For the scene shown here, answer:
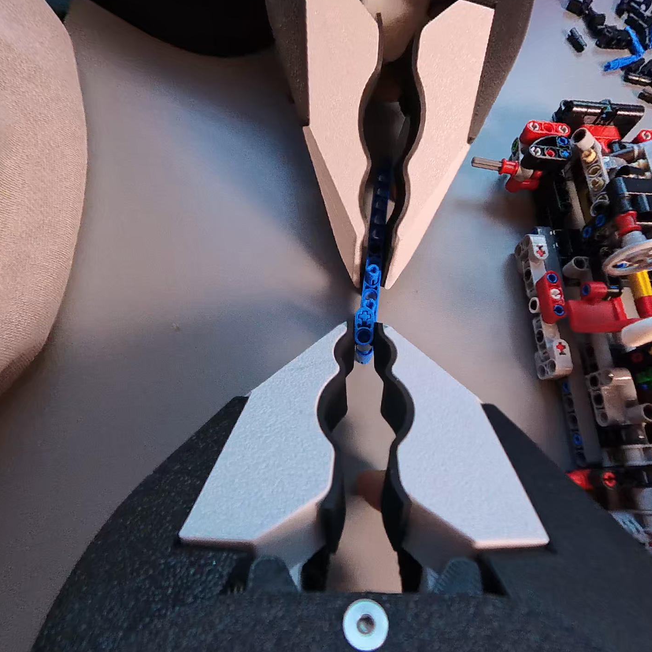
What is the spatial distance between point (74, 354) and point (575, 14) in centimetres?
37.5

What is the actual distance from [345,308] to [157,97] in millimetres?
151

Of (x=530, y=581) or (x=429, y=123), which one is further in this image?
(x=429, y=123)

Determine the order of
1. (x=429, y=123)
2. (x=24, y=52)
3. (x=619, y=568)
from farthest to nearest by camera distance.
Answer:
1. (x=24, y=52)
2. (x=429, y=123)
3. (x=619, y=568)

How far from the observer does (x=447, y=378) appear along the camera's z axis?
10.0 centimetres

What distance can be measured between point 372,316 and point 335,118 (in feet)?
0.238

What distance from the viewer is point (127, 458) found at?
0.492 feet

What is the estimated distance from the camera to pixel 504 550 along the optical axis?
0.056 metres

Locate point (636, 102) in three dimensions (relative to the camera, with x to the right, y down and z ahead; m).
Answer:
(0.204, -0.145, 0.238)

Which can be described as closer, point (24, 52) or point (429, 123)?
point (429, 123)

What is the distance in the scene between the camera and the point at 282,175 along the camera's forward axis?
205 mm

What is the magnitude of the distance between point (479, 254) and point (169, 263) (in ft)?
0.494

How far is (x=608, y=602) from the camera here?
0.154 ft

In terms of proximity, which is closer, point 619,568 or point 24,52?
point 619,568

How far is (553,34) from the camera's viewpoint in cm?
25.7

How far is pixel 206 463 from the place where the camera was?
0.078 meters

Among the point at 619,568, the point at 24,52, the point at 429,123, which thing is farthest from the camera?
the point at 24,52

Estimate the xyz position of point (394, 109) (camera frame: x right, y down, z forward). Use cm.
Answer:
(4.1, -12.3, 22.5)

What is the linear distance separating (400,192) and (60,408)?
16.0 centimetres

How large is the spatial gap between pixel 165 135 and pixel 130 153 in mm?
20

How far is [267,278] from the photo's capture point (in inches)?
7.15

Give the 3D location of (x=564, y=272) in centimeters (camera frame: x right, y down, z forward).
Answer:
(11.7, -2.6, 17.2)

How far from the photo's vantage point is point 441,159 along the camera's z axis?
0.147m
